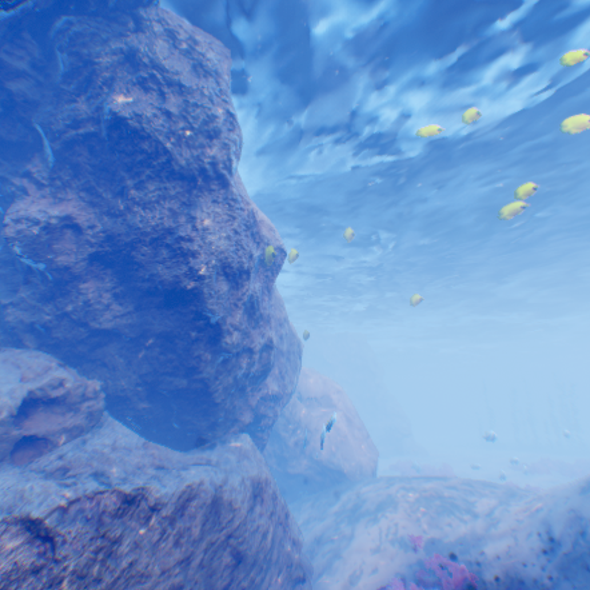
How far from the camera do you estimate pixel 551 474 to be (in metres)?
28.8

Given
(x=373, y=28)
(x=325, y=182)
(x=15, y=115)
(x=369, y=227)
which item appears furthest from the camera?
(x=369, y=227)

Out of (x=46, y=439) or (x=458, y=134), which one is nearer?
(x=46, y=439)

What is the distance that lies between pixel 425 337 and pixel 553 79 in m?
45.4

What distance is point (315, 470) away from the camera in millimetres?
17881

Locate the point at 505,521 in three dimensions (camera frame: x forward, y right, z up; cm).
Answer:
(1081, 509, -539)

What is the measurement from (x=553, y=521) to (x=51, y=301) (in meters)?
11.7

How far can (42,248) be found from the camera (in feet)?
27.1

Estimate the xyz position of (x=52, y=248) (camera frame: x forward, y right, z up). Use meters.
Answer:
(8.32, -4.71, 0.94)

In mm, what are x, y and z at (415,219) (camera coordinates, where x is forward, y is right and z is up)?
(20079, 5779, 3688)

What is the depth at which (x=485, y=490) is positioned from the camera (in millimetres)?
13647

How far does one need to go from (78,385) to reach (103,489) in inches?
113

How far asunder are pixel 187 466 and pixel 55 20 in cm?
863

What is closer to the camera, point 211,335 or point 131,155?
point 131,155

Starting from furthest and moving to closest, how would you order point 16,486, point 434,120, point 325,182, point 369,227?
1. point 369,227
2. point 325,182
3. point 434,120
4. point 16,486

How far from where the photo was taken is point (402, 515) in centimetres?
1194

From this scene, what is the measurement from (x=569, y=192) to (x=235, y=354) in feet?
53.1

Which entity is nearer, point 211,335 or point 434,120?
point 211,335

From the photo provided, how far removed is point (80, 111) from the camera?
810 cm

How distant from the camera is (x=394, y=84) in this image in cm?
1138

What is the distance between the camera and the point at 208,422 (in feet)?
34.4

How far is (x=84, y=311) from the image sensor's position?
905 centimetres

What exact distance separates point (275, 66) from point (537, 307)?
37.2m
